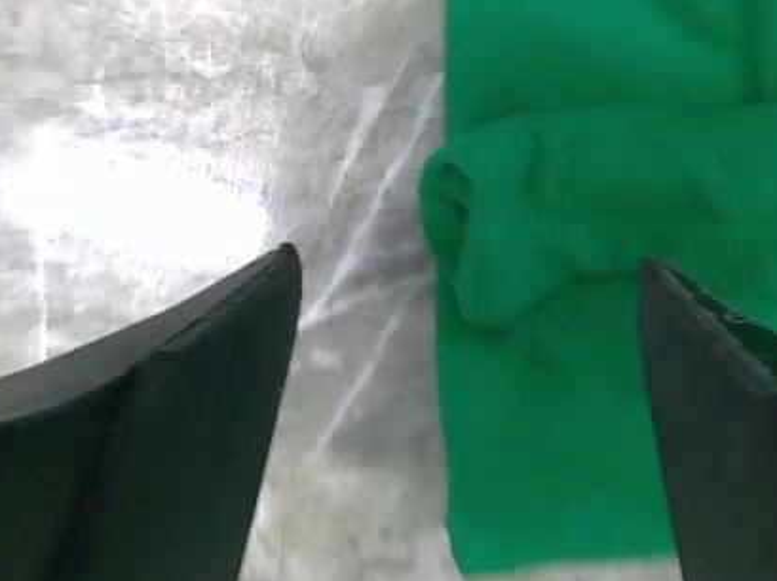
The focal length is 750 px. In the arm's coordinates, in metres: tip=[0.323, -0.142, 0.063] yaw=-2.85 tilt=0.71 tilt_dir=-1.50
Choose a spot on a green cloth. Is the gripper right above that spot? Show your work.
Green cloth: at (776, 40)
Going straight down, the gripper lands at: (446, 224)
Gap right in the picture ≈ 0.085 m
Gap up in the picture ≈ 0.047 m
Picture right, in the arm's axes = (cos(yaw), sin(yaw)) = (cos(-2.85), sin(-2.85)) = (-0.958, -0.287)
Picture up, in the arm's axes = (-sin(yaw), cos(yaw)) = (0.287, -0.958)
Move = gap right · picture right + gap up · picture up = 0.085 · (-0.958, -0.287) + 0.047 · (0.287, -0.958) = (-0.068, -0.069) m
Goal = tip + move = (0.323, -0.142) + (-0.068, -0.069) = (0.255, -0.211) m
Length of the move = √((-0.068)² + (-0.069)²) = 0.097 m
Lined up (within 0.02 m)? 0.097 ≥ 0.02, so no
